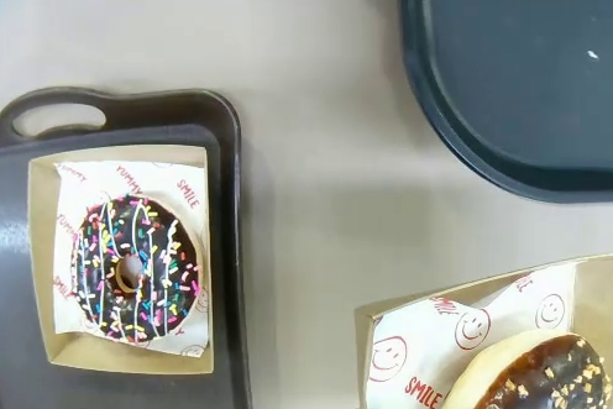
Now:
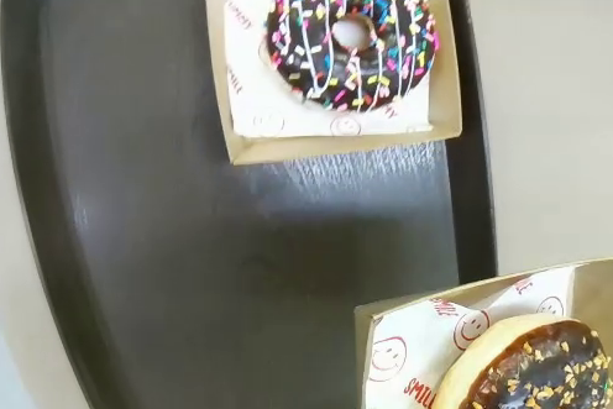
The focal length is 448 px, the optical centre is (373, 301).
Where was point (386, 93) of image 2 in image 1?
[143, 336]
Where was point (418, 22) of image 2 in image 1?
[171, 276]
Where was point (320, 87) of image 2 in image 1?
[97, 324]
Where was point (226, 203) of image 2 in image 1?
[70, 369]
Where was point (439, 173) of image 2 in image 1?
[225, 380]
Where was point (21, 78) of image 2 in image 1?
out of view
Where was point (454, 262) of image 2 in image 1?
out of view
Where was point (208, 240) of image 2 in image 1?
[60, 389]
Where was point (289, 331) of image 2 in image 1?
out of view
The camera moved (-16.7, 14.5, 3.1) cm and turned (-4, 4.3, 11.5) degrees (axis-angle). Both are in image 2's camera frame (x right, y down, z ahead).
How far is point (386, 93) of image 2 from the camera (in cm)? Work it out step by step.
In image 1: (143, 336)
Lens distortion: too large to triangulate
Depth: about 22.0 cm
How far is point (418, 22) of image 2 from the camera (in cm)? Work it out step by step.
In image 1: (171, 276)
Lens distortion: too large to triangulate
Depth: about 21.0 cm
